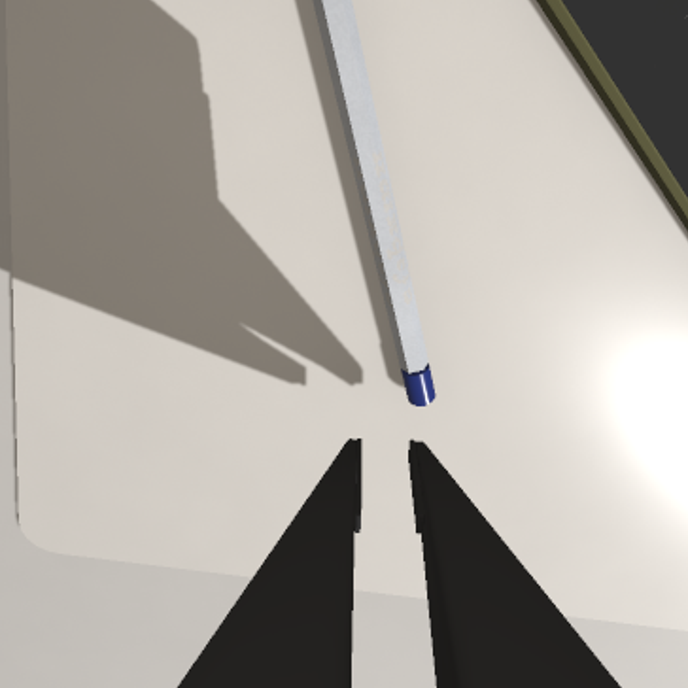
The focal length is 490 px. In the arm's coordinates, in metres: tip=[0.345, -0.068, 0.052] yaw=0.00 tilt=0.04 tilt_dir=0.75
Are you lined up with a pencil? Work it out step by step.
Pencil: at (369, 161)
Going straight down, the gripper lands at: (382, 412)
Gap right in the image ≈ -0.007 m
Gap up in the image ≈ 0.079 m
Image right, in the arm's axes = (cos(yaw), sin(yaw)) = (cos(0.00), sin(0.00)) = (1.000, 0.000)
Image up, in the arm's axes = (-sin(yaw), cos(yaw)) = (0.000, 1.000)
Move = gap right · image right + gap up · image up = -0.007 · (1.000, 0.000) + 0.079 · (0.000, 1.000) = (-0.007, 0.079) m
Target = tip + move = (0.345, -0.068) + (-0.007, 0.079) = (0.338, 0.011) m
Length of the move = √((-0.007)² + 0.079²) = 0.079 m
Lined up (within 0.02 m)? 0.079 ≥ 0.02, so no
